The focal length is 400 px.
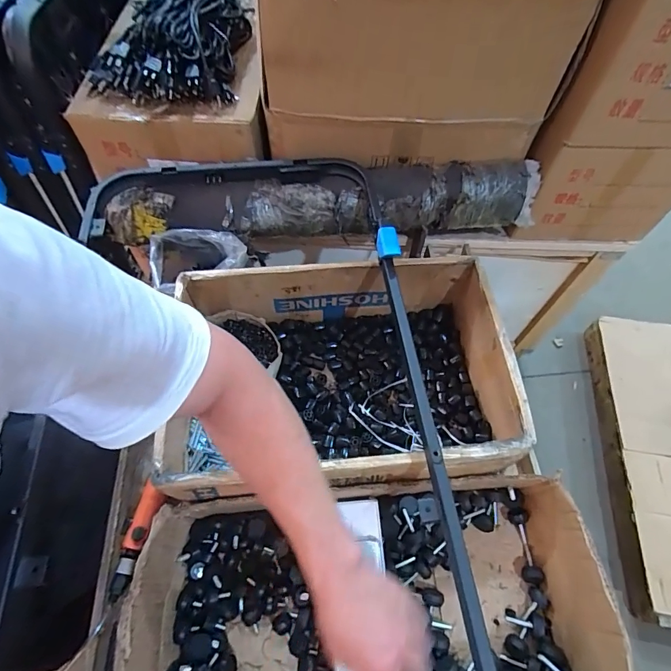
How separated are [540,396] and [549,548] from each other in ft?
3.539

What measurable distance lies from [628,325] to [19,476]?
6.005 ft

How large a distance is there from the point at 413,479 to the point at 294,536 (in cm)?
21.1

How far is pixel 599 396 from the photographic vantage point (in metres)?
1.453

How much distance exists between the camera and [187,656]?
53.0cm

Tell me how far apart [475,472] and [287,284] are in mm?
432

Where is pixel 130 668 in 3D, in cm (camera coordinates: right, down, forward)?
(-23.2, 37.8, 46.4)

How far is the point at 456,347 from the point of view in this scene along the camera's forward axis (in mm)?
779

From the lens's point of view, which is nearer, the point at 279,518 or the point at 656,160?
the point at 279,518

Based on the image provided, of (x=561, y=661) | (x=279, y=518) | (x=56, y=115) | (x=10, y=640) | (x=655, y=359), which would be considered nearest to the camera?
(x=279, y=518)

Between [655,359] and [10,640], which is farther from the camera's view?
[655,359]

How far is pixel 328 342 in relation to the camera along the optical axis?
806mm

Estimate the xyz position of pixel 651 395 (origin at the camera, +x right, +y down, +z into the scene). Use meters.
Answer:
(1.117, 0.212, 1.383)

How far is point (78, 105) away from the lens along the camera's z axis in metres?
0.782

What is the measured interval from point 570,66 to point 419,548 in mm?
832

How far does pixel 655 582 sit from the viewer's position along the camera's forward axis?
3.639ft

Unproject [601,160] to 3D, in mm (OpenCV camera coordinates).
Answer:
(528, -346, 787)

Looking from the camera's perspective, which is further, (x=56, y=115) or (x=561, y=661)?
(x=56, y=115)

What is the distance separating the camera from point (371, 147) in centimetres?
79.8

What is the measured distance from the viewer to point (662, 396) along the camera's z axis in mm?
1378

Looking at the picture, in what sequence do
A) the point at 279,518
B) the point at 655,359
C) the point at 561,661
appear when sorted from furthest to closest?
the point at 655,359 → the point at 561,661 → the point at 279,518

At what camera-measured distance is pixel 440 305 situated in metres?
0.827

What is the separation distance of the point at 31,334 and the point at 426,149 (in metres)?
0.779
